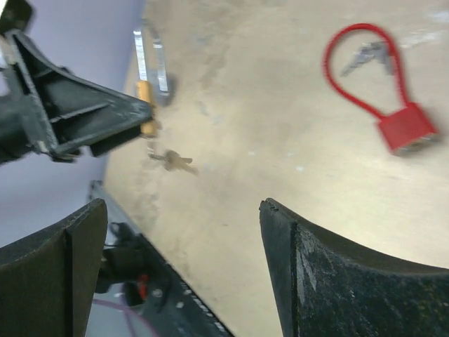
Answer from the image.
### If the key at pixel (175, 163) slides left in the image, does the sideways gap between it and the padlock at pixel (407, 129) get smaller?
no

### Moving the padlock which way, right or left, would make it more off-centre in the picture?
right

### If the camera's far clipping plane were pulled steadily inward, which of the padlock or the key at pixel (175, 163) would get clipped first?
the key

